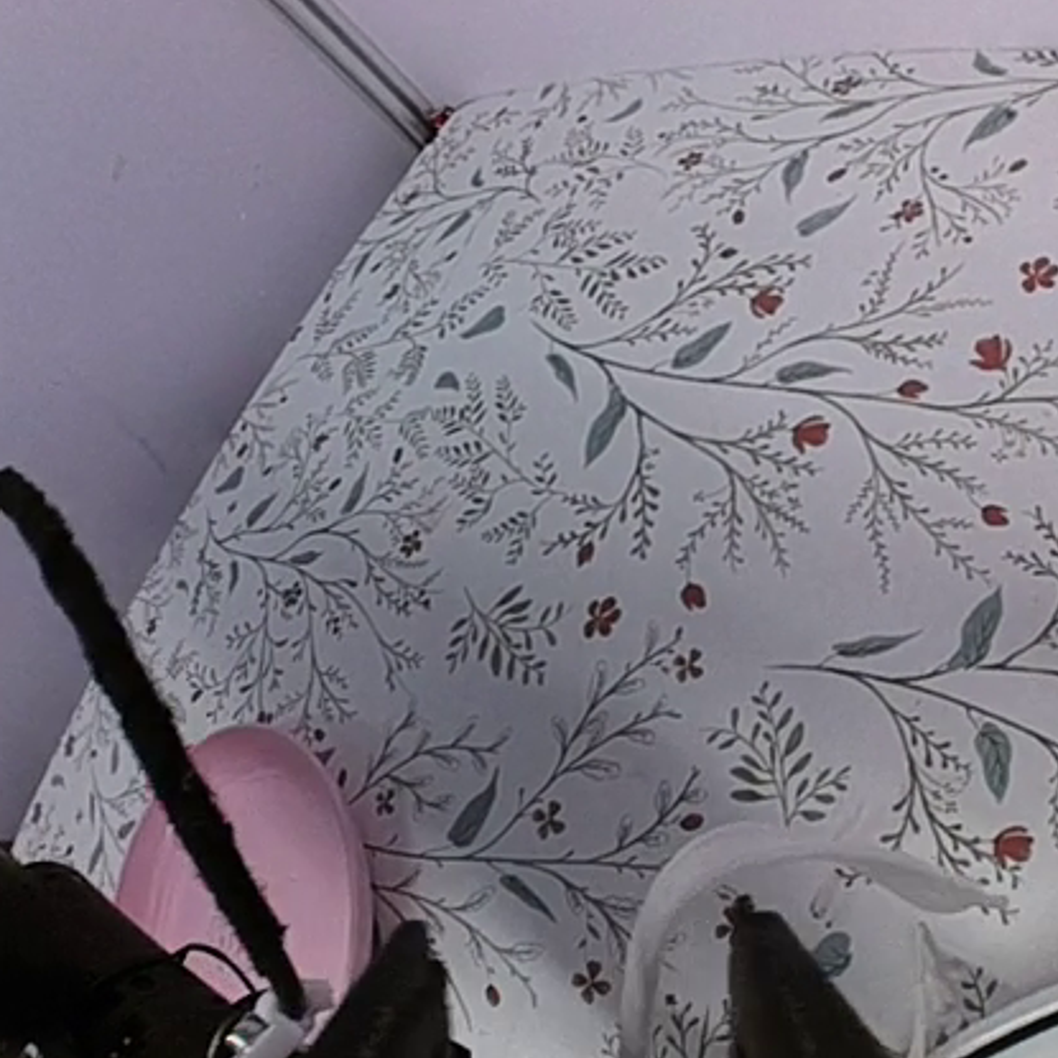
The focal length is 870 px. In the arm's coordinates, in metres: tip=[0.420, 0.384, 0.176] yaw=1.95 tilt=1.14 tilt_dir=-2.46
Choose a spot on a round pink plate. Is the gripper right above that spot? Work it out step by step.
Round pink plate: at (281, 801)
Where the gripper would land: (913, 978)
Offset right in the image: about -0.266 m
Offset up in the image: about 0.095 m
Image right, in the arm's axes = (cos(yaw), sin(yaw)) = (cos(1.95), sin(1.95)) = (-0.370, 0.929)
Image up, in the arm's axes = (-sin(yaw), cos(yaw)) = (-0.929, -0.370)
Move = offset right * image right + offset up * image up = -0.266 * (-0.370, 0.929) + 0.095 * (-0.929, -0.370) = (0.010, -0.282) m
New position = tip + move = (0.420, 0.384) + (0.010, -0.282) = (0.430, 0.102) m
Length of the move = sqrt(0.010^2 + (-0.282)^2) = 0.282 m
Lined up (within 0.02 m)? 0.282 >= 0.02, so no
